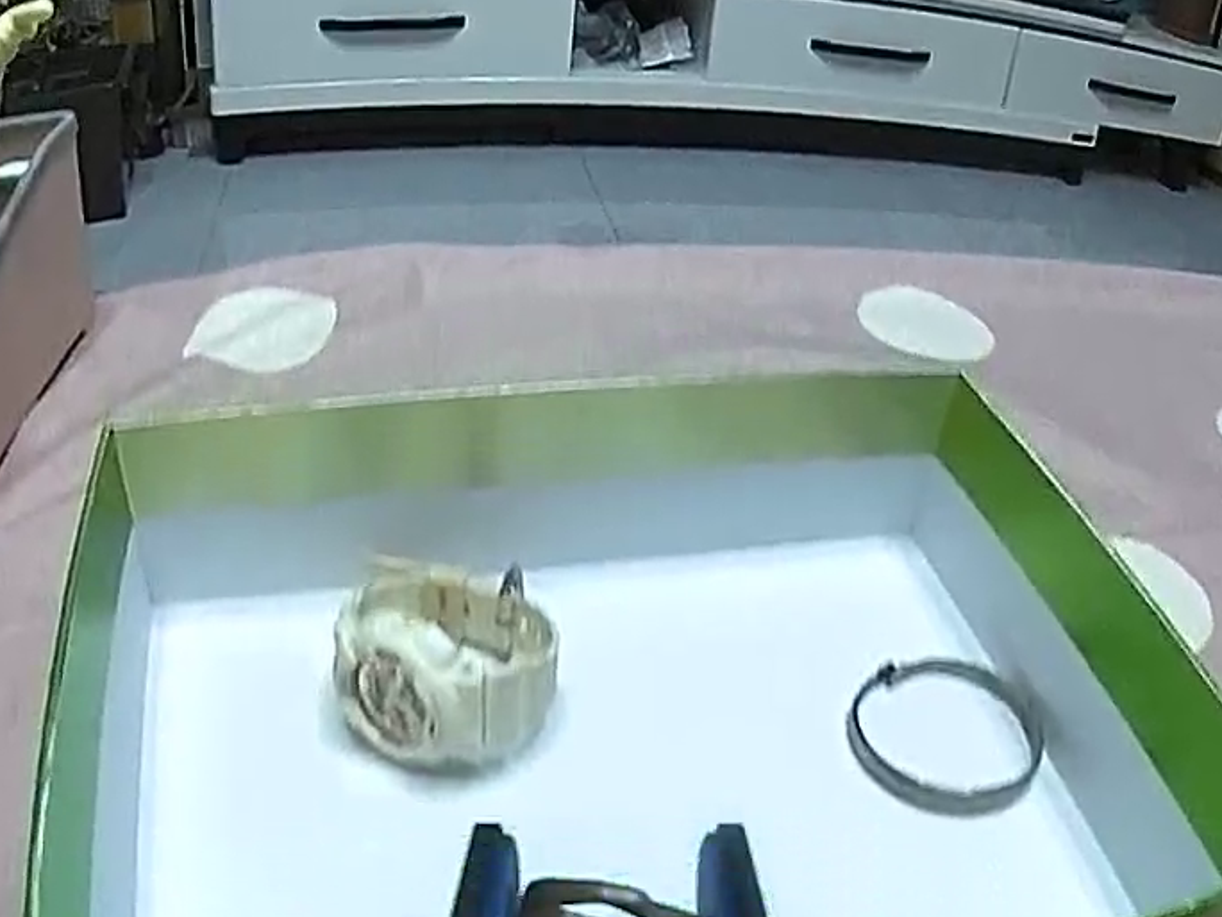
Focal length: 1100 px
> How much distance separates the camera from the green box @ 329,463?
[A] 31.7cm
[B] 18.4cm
[A] 31.7cm
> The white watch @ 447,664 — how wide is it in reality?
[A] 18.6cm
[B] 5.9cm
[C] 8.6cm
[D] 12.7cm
[B] 5.9cm
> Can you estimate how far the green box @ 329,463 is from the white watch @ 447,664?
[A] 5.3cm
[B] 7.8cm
[B] 7.8cm
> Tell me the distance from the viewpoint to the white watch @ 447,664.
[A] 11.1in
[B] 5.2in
[A] 11.1in
